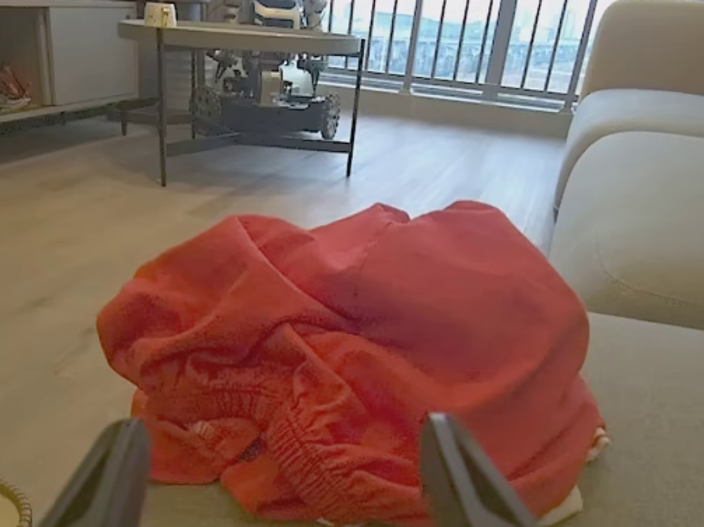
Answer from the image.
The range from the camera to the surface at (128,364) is 33.4 centimetres.
